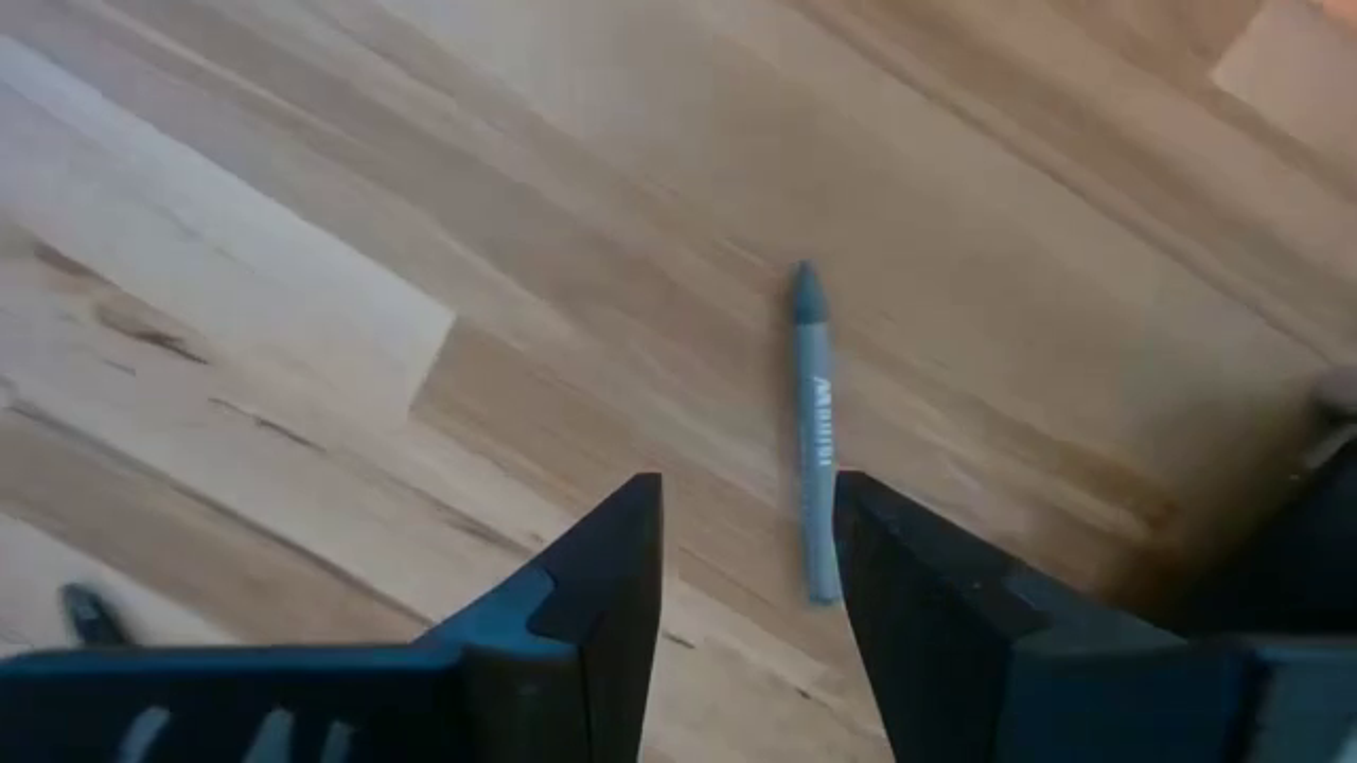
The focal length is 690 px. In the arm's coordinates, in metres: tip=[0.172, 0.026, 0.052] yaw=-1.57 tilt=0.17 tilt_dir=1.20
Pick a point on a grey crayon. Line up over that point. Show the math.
Grey crayon: pixel (808, 295)
Spot straight below the gripper: (775, 384)
Gap right in the picture ≈ 0.007 m
Gap up in the picture ≈ 0.022 m
Picture right, in the arm's axes = (cos(yaw), sin(yaw)) = (cos(-1.57), sin(-1.57)) = (0.001, -1.000)
Picture up, in the arm's axes = (-sin(yaw), cos(yaw)) = (1.000, 0.001)
Move = gap right × picture right + gap up × picture up = 0.007 × (0.001, -1.000) + 0.022 × (1.000, 0.001) = (0.022, -0.007) m
New position = tip + move = (0.172, 0.026) + (0.022, -0.007) = (0.194, 0.019) m
Length of the move = √(0.022² + (-0.007)²) = 0.023 m
Lined up before the move (within 0.02 m)? 0.023 ≥ 0.02, so no
